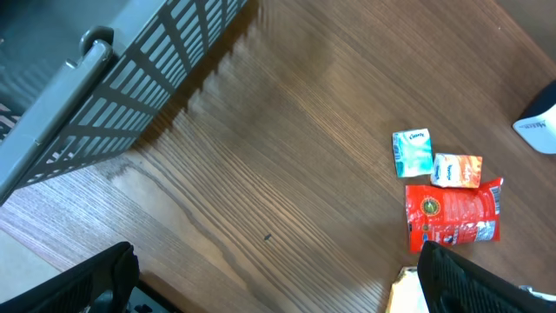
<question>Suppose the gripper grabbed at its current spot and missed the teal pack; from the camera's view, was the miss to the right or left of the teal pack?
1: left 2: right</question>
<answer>1</answer>
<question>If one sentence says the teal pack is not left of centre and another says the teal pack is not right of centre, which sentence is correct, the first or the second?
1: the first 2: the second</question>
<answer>1</answer>
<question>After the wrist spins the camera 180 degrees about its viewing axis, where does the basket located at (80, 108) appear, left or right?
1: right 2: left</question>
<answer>1</answer>
